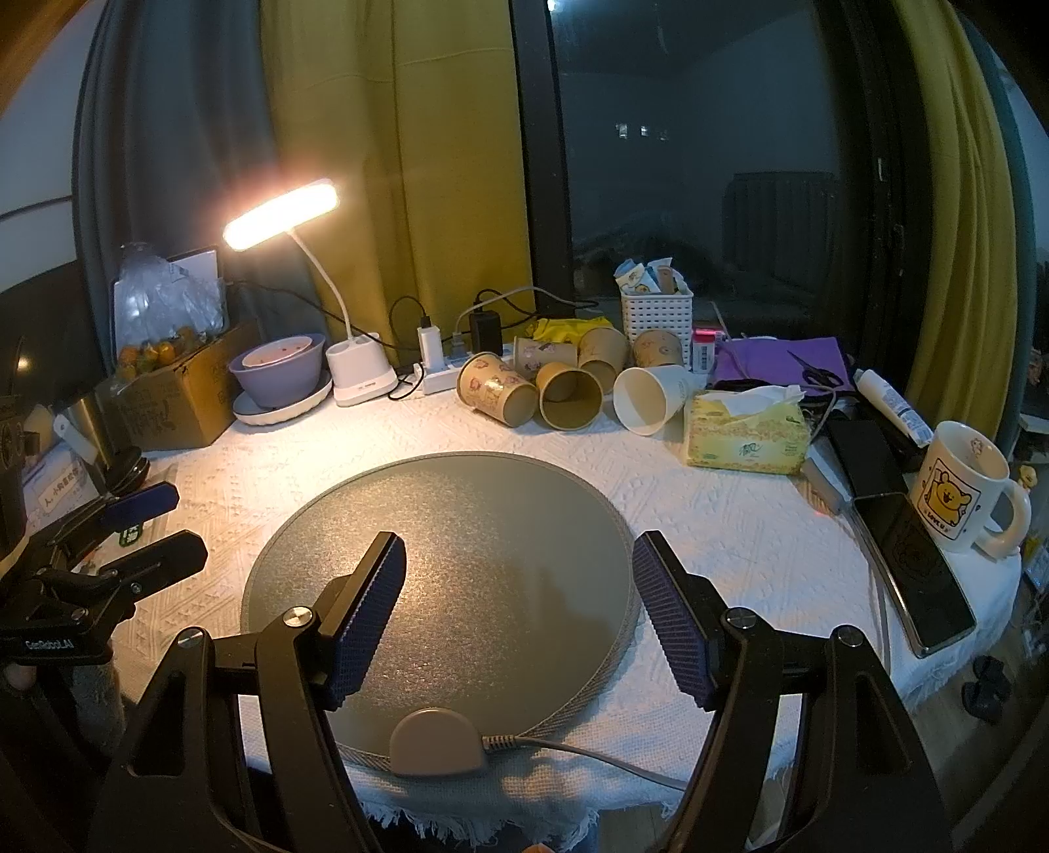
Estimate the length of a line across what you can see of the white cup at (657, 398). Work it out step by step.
True span: about 6.9 cm
Edge pixels: (628, 368), (674, 416)
Span in the image = sqrt((674 - 628)^2 + (416 - 368)^2) = 66 px
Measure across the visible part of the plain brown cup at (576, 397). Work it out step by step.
True span: about 7.2 cm
Edge pixels: (539, 397), (602, 397)
Span in the image = 602 - 539 = 63 px
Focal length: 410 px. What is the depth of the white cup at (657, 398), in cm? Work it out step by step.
Depth = focal length * true span / span in the image = 410 * 6.9 / 66 = 42.9 cm
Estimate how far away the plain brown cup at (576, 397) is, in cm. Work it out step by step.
Depth = focal length * true span / span in the image = 410 * 7.2 / 63 = 46.9 cm
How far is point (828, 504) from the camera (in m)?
0.267
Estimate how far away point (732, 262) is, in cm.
68.1
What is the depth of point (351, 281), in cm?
54.0
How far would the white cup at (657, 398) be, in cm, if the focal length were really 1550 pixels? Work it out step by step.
Depth = focal length * true span / span in the image = 1550 * 6.9 / 66 = 162.0 cm
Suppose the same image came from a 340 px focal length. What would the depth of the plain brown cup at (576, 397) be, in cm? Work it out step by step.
Depth = focal length * true span / span in the image = 340 * 7.2 / 63 = 38.9 cm
